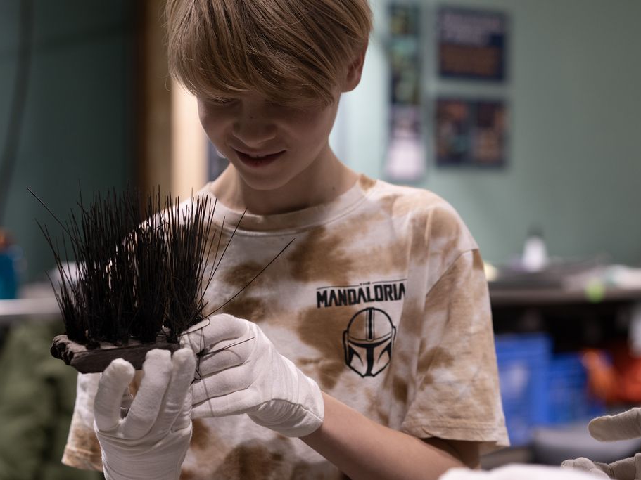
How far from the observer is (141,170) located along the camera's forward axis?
11.1 ft

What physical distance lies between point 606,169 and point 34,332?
2827 millimetres

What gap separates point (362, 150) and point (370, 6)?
7.41ft

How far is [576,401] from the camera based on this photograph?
10.1ft

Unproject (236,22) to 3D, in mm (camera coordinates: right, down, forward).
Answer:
(-90, -231, 841)

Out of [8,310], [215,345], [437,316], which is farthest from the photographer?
[8,310]

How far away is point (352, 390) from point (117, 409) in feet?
1.14

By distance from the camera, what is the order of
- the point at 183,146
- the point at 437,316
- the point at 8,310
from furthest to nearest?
the point at 183,146
the point at 8,310
the point at 437,316

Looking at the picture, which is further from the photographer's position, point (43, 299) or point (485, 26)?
point (485, 26)

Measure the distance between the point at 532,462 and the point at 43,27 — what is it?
250 centimetres

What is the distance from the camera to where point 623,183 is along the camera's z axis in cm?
384

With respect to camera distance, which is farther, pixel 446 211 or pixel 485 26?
pixel 485 26

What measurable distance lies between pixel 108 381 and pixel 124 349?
43 mm

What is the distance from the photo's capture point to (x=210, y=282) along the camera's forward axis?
102 cm

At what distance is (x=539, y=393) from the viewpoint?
2941 mm

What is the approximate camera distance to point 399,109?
3.28m

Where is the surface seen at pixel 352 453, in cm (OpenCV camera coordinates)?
(4, 24, 89)

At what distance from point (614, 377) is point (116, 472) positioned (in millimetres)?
2759

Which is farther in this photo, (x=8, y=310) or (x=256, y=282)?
(x=8, y=310)

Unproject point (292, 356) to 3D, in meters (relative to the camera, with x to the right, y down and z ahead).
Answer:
(-0.03, 0.14, 0.98)

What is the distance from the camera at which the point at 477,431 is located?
0.96 m

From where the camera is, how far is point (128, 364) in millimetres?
701

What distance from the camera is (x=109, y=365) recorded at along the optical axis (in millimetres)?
710
